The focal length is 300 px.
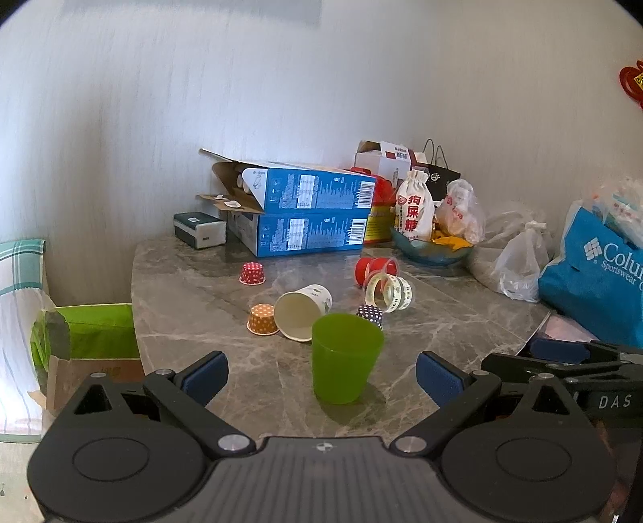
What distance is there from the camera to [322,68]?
76.9 centimetres

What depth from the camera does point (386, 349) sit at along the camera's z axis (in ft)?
1.359

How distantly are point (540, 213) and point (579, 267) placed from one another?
30.1cm

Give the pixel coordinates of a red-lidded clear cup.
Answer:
(372, 270)

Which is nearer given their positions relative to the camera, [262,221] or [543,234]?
[262,221]

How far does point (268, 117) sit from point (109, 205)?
508 mm

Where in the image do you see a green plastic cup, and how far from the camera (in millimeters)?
[345,358], 272 millimeters

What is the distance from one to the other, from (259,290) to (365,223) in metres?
0.387

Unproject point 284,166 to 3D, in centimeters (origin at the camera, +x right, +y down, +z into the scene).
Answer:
(-8.4, -26.7, 63.2)

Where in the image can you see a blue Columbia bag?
(595,278)

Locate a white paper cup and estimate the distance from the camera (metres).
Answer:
(304, 310), 0.391 metres

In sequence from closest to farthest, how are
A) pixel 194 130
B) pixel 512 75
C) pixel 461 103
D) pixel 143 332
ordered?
pixel 143 332, pixel 194 130, pixel 512 75, pixel 461 103

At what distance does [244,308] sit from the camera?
1.534 ft

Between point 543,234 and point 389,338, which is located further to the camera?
point 543,234

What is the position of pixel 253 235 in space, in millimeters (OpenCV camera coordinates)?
(-153, -115, 659)

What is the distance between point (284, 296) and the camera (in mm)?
395

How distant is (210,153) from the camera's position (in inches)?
28.40

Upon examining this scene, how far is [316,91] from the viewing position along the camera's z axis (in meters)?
0.802

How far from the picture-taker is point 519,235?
685mm

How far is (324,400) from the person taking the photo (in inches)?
12.29

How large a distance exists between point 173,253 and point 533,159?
1152mm

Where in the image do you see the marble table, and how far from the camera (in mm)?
(193,314), 429 mm
